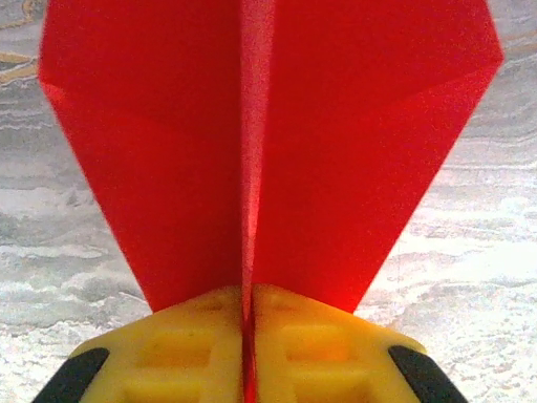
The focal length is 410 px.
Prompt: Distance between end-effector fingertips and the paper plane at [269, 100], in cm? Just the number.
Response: 4.7

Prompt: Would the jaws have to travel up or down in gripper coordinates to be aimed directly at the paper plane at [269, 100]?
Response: up

